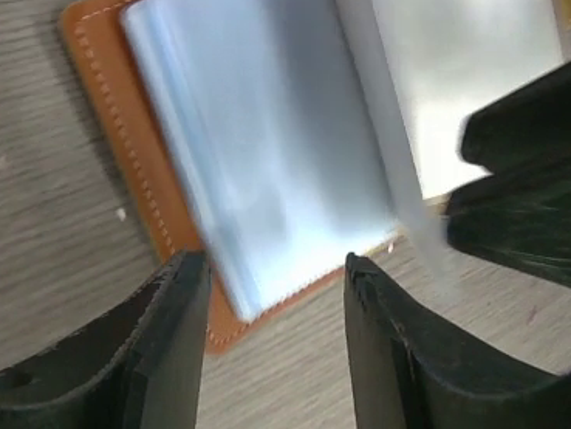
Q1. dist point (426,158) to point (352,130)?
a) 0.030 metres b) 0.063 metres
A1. a

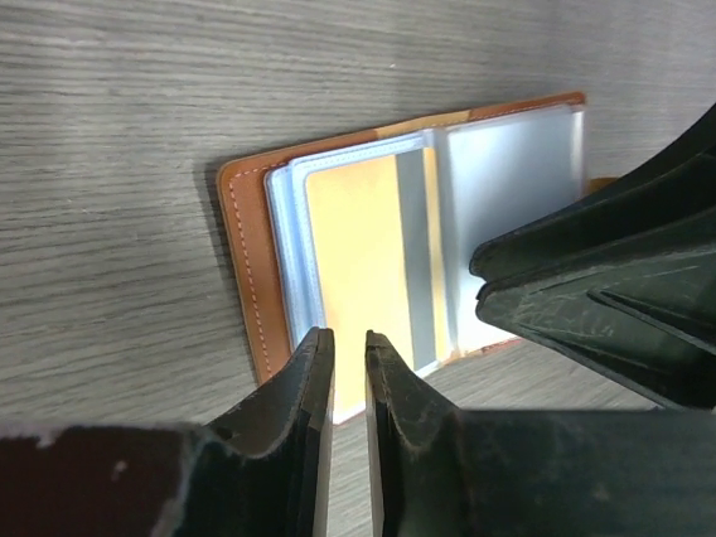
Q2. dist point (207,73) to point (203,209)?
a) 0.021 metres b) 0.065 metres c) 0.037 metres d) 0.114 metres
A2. c

